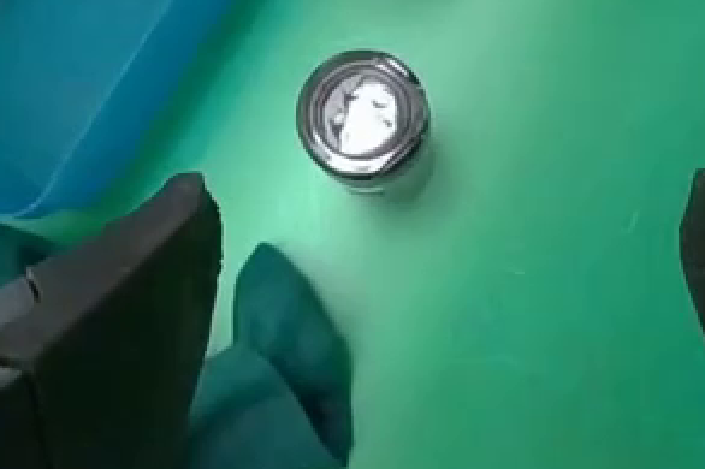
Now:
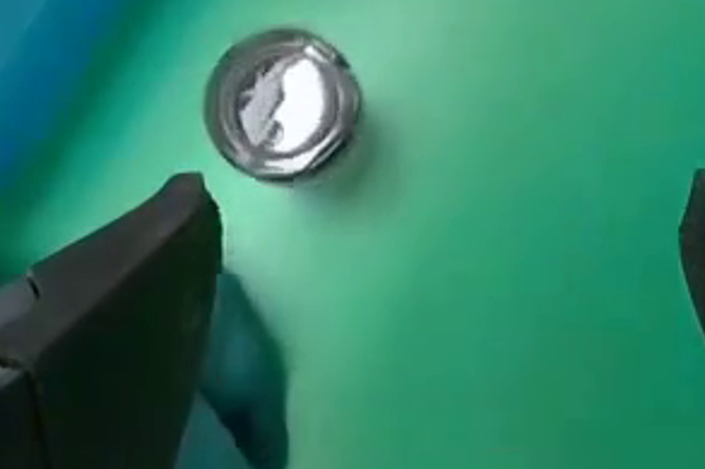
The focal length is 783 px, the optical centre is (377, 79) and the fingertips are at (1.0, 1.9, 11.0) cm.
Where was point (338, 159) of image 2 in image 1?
[407, 166]
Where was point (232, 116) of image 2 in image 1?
[320, 125]
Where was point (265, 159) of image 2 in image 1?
[348, 163]
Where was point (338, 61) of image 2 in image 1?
[410, 78]
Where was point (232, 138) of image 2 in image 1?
[321, 144]
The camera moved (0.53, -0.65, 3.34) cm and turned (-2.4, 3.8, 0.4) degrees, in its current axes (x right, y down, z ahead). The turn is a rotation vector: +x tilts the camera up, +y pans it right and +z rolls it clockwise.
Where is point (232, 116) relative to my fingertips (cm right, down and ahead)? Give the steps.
Same point in image 1: (320, 125)
Lens distortion: small
Corrected for the turn = (320, 125) rotated by (2.4, -3.8, -0.4) degrees = (268, 93)
Parallax in x = 268 - 232 = 36 px
Pixels from centre = 268 - 377 = -109 px
Depth = (focal length × move right - pixels from centre × move ahead) / parallax = (783 × 0.53 - (-109) × 3.34) / 36 = (414.99 - (-364.06)) / 36 = 779.05 / 36 = 21.6 cm
Right of the camera = (x - centre x) × depth / focal length = (232 - 377) × 21.6 / 783 = -4.0 cm
Down from the camera = (y - centre y) × depth / focal length = (116 - 79) × 21.6 / 783 = 1.0 cm
Offset = (right, down, depth) - fingertips = (-4.0, 1.0, 21.6) - (1.0, 1.9, 11.0) = (-5.0, -0.9, 10.6) cm
Would closing now pinch that exact spot? no
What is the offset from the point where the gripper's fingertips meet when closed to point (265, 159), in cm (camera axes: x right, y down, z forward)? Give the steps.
Same point in image 1: (348, 163)
Lens distortion: small
Corrected for the turn = (348, 163) rotated by (2.4, -3.8, -0.4) degrees = (296, 131)
Parallax in x = 296 - 265 = 31 px
Pixels from centre = 296 - 377 = -81 px
Depth = (focal length × move right - pixels from centre × move ahead) / parallax = (783 × 0.53 - (-81) × 3.34) / 31 = (414.99 - (-270.54)) / 31 = 685.53 / 31 = 22.1 cm
Right of the camera = (x - centre x) × depth / focal length = (265 - 377) × 22.1 / 783 = -3.2 cm
Down from the camera = (y - centre y) × depth / focal length = (159 - 79) × 22.1 / 783 = 2.3 cm
Offset = (right, down, depth) - fingertips = (-3.2, 2.3, 22.1) - (1.0, 1.9, 11.0) = (-4.2, 0.4, 11.1) cm
Would closing now pinch that exact spot? no
